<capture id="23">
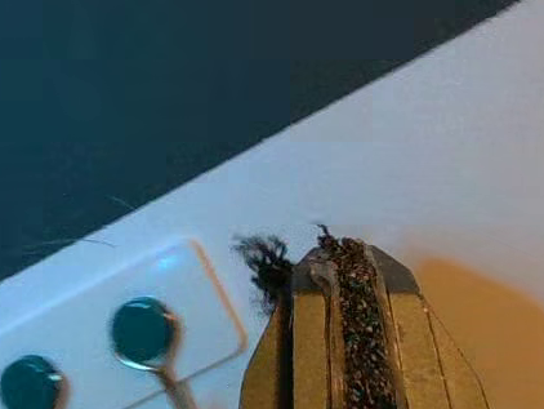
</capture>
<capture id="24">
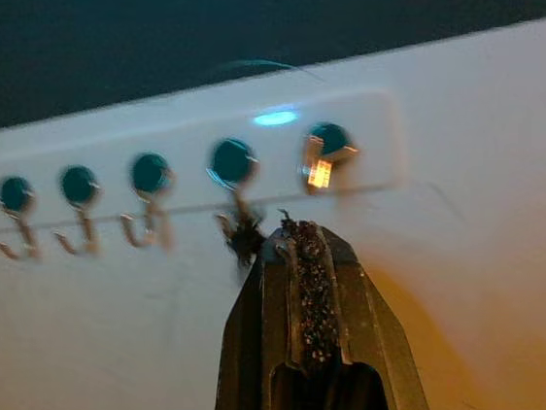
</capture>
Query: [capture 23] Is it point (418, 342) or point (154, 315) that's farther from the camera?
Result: point (154, 315)
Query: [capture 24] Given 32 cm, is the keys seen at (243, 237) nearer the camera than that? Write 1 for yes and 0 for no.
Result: 1
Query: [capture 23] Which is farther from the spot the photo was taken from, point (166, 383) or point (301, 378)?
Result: point (166, 383)
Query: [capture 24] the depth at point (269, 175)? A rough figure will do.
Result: about 14 cm
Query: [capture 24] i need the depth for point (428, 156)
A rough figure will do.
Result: about 13 cm
